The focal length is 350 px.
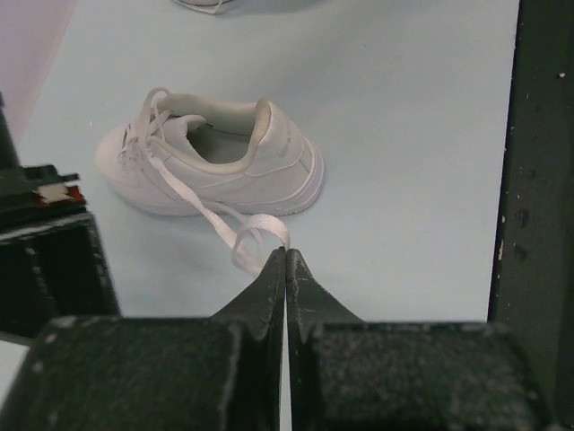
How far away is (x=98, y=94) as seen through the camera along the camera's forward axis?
0.520m

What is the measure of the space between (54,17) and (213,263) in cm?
59.0

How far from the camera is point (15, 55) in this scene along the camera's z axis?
57.8cm

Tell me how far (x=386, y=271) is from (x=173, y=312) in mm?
219

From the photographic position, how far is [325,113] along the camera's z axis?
1.176 ft

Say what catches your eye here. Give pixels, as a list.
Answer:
- looped lace [254, 235]

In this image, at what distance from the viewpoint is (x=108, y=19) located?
22.43 inches

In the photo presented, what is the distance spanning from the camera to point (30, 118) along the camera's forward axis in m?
0.575

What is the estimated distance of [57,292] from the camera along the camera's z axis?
153 millimetres

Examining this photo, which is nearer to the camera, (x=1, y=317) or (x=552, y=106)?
(x=1, y=317)

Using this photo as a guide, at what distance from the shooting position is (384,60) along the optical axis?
34.9cm

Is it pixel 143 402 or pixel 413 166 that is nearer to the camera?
pixel 143 402

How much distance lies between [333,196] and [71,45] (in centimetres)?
56.0

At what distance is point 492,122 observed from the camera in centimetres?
29.3

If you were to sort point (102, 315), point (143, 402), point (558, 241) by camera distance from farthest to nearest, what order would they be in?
point (558, 241)
point (102, 315)
point (143, 402)

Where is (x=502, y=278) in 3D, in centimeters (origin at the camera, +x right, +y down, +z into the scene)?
(15.8, 4.5, 25.8)

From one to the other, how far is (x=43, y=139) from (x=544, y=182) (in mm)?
650

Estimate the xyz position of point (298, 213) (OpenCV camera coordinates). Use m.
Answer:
(0.008, -0.005, 0.338)
